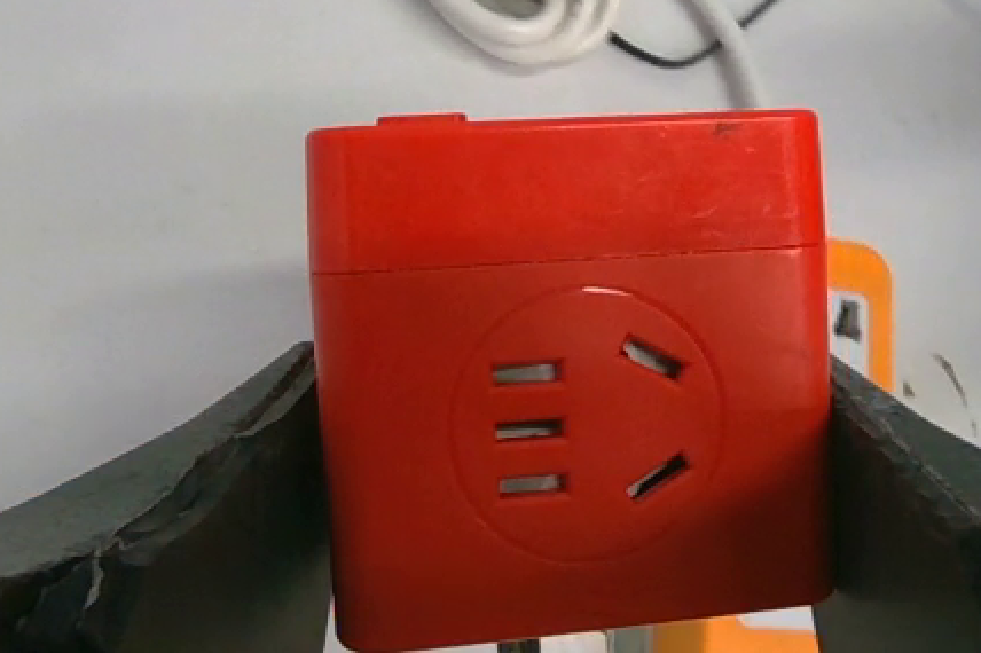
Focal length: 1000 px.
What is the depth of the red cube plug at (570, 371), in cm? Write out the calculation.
Actual span: about 5.8 cm
Edge pixels: (321, 390), (828, 352)
Apparent span = sqrt((828 - 321)^2 + (390 - 352)^2) = 508 px
Distance = focal length * actual span / apparent span = 1000 * 5.8 / 508 = 11.4 cm
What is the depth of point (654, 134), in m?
0.114
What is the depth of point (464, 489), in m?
0.112
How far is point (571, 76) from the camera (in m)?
0.291
